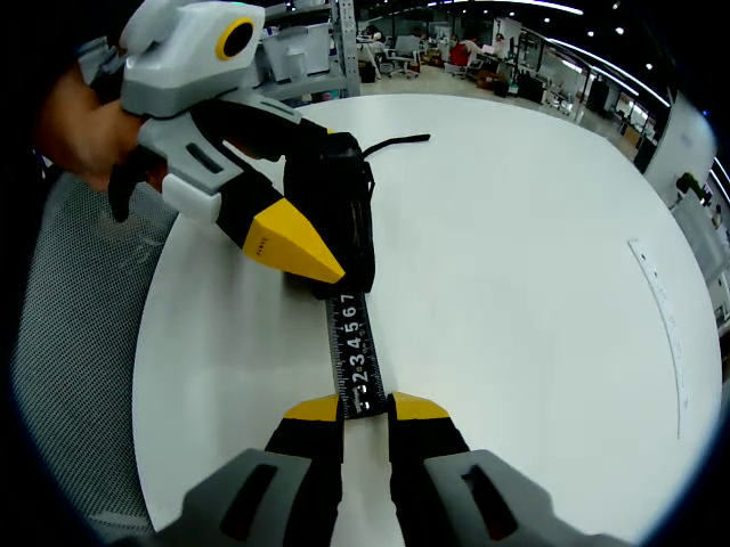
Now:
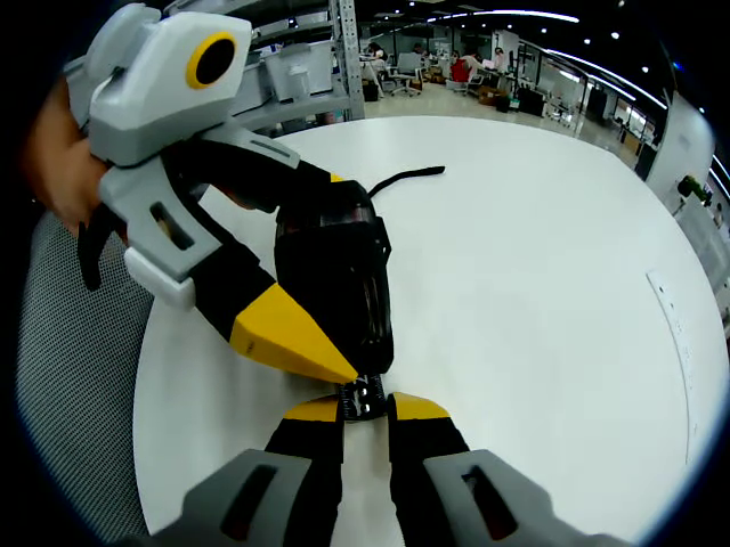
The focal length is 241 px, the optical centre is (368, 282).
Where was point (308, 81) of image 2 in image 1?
[305, 62]
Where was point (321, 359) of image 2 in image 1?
[318, 255]
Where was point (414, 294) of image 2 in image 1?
[398, 234]
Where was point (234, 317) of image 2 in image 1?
[252, 217]
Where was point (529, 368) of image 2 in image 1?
[505, 301]
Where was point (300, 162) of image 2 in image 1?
[302, 119]
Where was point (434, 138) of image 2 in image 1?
[424, 113]
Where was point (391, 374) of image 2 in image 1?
[377, 297]
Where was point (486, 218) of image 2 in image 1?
[467, 178]
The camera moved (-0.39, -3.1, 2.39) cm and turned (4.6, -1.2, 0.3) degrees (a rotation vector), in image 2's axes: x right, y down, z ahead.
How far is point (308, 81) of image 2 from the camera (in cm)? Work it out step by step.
Same point in image 1: (305, 62)
Lens distortion: too large to triangulate
Depth by eye ~ 69.7 cm
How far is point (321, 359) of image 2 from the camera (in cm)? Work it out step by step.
Same point in image 1: (318, 255)
Lens distortion: small
With the camera's turn undone = (318, 255) rotated by (-4.6, 1.2, -0.3) degrees = (323, 275)
Parallax in y = 275 - 359 = -84 px
Pixels from centre = 275 - 282 = -7 px
Depth = (focal length * move down - pixels from centre * move ahead) / parallax = (241 * (-3.1) - (-7) * 2.39) / (-84) = (-747.1 - (-16.73)) / (-84) = -730.37 / (-84) = 8.7 cm
